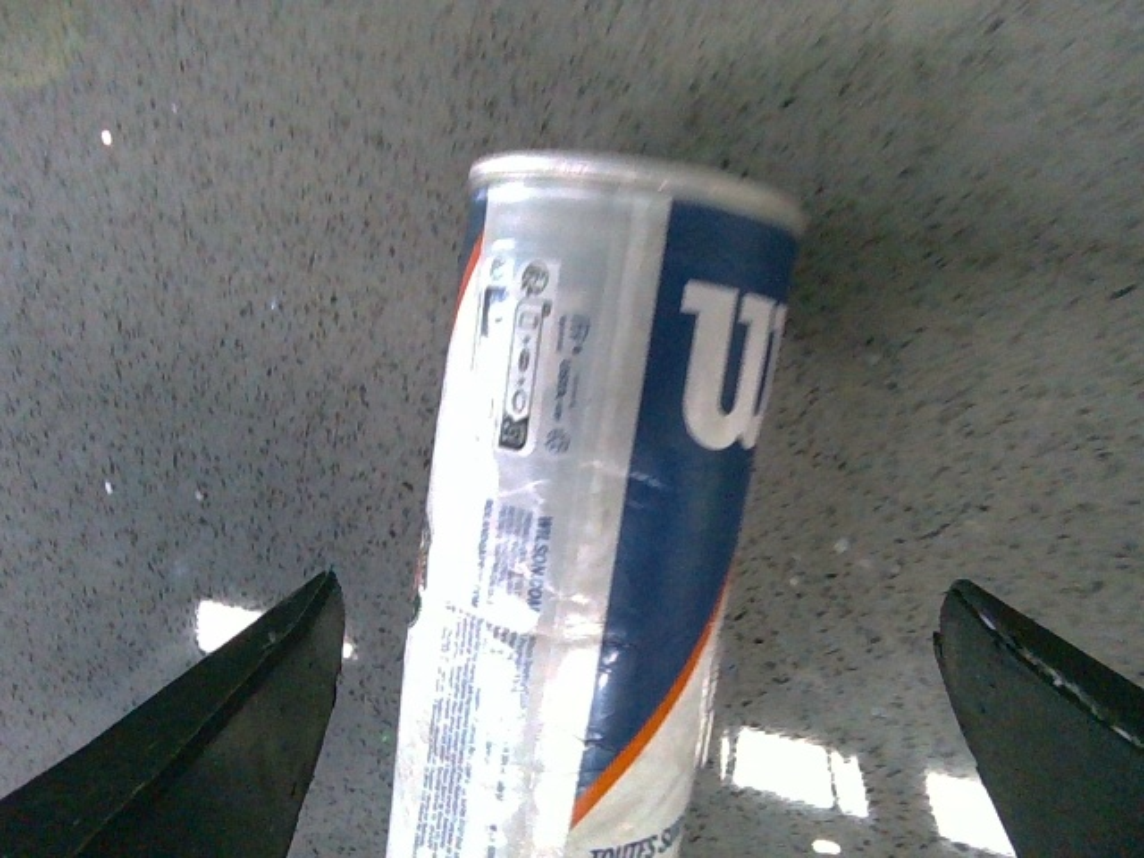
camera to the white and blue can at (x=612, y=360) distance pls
12.8 centimetres from the camera.
